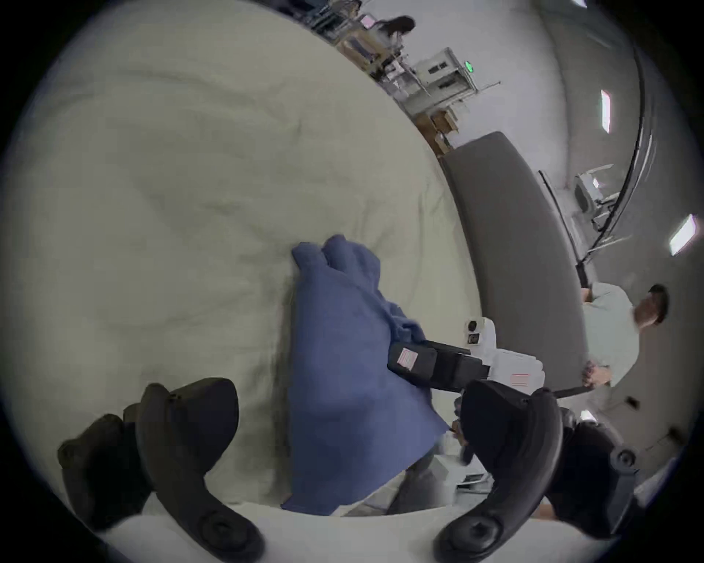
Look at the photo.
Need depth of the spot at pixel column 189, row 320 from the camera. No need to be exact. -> Somewhere near 10 centimeters.
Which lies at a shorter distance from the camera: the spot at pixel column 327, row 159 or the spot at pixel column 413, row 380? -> It looks like the spot at pixel column 413, row 380 is nearer.
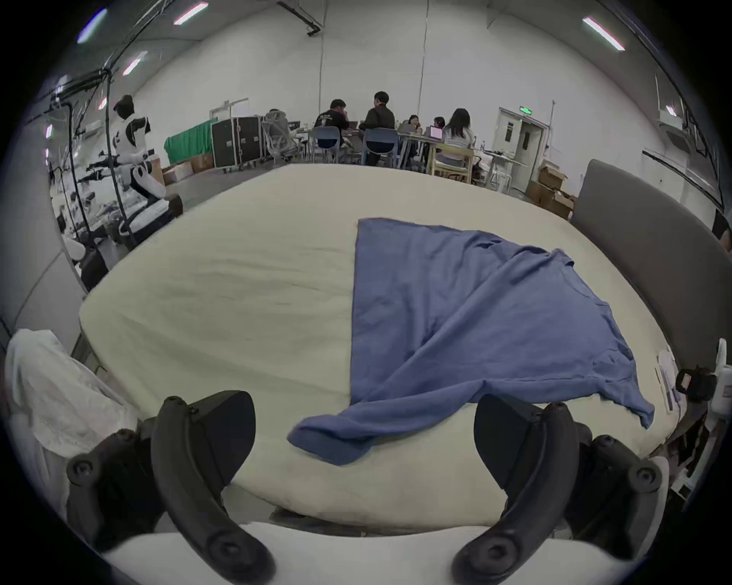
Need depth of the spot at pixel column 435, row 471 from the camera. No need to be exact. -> Somewhere near 16 centimeters.
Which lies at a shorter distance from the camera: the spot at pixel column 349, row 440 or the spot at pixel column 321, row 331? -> It looks like the spot at pixel column 349, row 440 is nearer.
